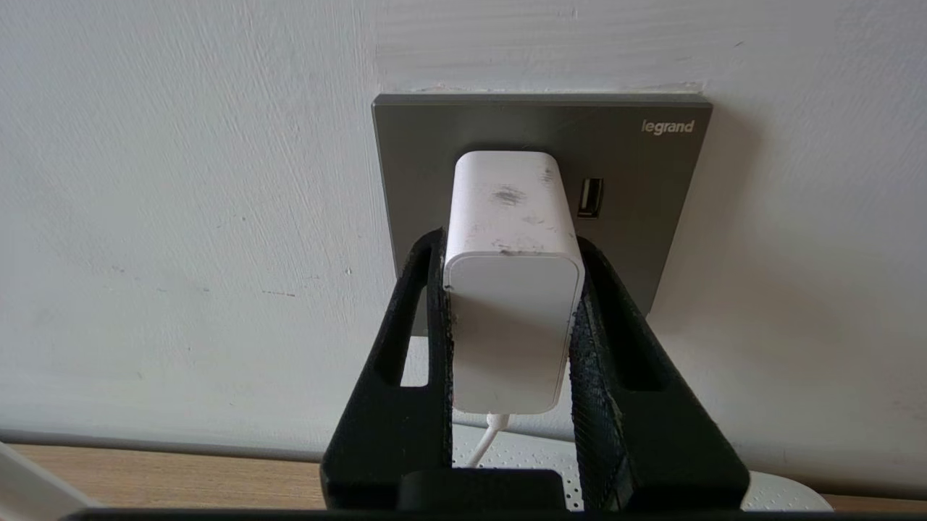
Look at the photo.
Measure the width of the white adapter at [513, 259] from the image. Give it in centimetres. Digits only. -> 2.9
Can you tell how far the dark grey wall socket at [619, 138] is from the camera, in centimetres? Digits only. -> 11.8
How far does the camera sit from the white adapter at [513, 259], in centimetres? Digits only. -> 9.6
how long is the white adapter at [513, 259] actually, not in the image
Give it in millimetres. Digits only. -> 69
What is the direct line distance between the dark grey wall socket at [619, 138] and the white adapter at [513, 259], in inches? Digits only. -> 1.9
